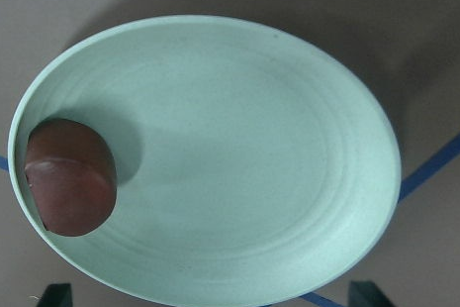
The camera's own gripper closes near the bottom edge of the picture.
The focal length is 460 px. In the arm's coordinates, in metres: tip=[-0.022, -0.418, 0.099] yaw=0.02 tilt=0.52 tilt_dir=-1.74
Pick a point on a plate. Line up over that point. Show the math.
Plate: at (255, 152)
Where the gripper would land: (215, 130)
Offset right in the picture ~ 0.023 m
Offset up in the picture ~ -0.013 m
Picture right, in the arm's axes = (cos(yaw), sin(yaw)) = (cos(0.02), sin(0.02)) = (1.000, 0.020)
Picture up, in the arm's axes = (-sin(yaw), cos(yaw)) = (-0.020, 1.000)
Move = offset right * picture right + offset up * picture up = 0.023 * (1.000, 0.020) + (-0.013) * (-0.020, 1.000) = (0.023, -0.013) m
New position = tip + move = (-0.022, -0.418) + (0.023, -0.013) = (0.001, -0.431) m
Distance to move = sqrt(0.023**2 + (-0.013)**2) = 0.026 m
Lined up before the move (within 0.02 m)? 0.026 >= 0.02, so no
